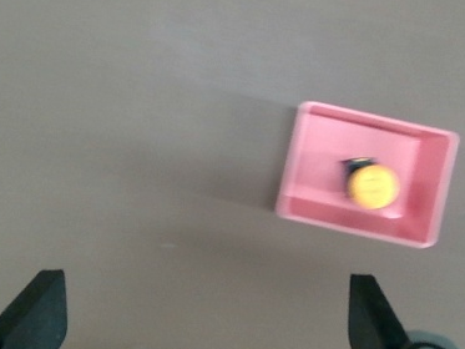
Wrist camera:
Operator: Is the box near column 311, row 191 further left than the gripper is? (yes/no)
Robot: no
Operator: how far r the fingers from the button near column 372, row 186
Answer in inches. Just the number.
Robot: 11.3
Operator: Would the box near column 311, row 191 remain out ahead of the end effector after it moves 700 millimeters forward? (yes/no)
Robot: no
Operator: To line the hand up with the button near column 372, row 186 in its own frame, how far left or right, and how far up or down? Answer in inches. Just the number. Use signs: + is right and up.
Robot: (4.9, -1.4)
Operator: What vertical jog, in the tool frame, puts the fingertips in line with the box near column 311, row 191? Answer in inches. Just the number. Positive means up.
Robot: -2.5
